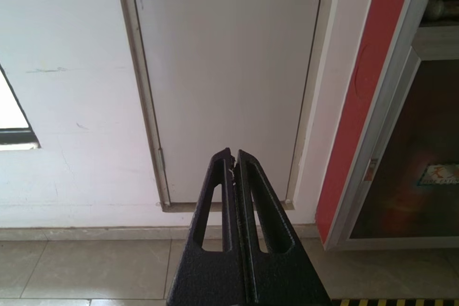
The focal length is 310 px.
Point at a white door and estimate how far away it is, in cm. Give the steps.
Position in the image: (224, 94)
Endpoints: (153, 101), (301, 101)
Size in the image = 301 − 153 = 148 px
Real size ≈ 49.4 cm
Distance = focal length × real size / size in the image = 310 × 49.4 / 148 = 103.5 cm
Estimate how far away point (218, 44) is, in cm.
89.8
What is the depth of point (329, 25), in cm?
84.1
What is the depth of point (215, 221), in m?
1.37
